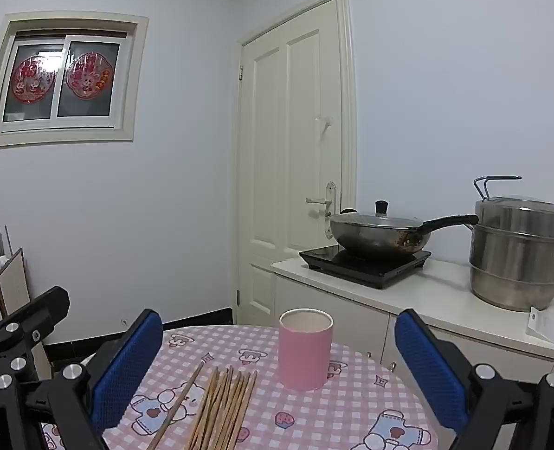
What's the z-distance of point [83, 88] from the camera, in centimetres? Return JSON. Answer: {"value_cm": 131.2}
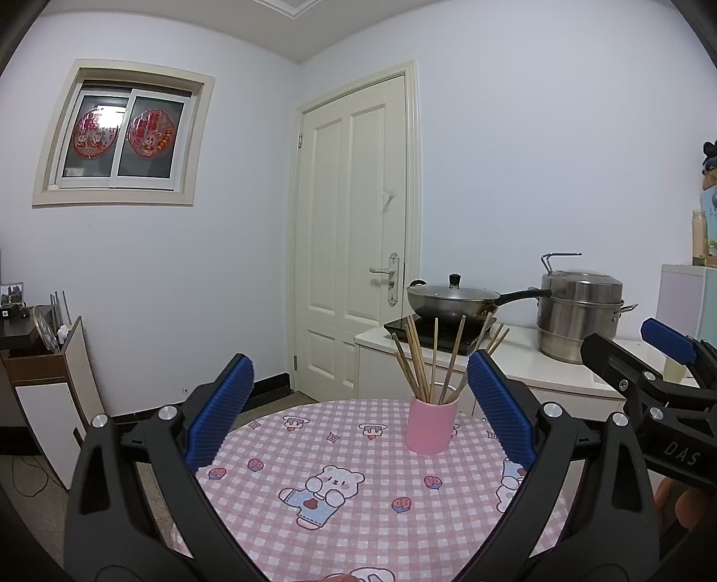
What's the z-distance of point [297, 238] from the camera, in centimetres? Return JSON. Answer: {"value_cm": 174.7}
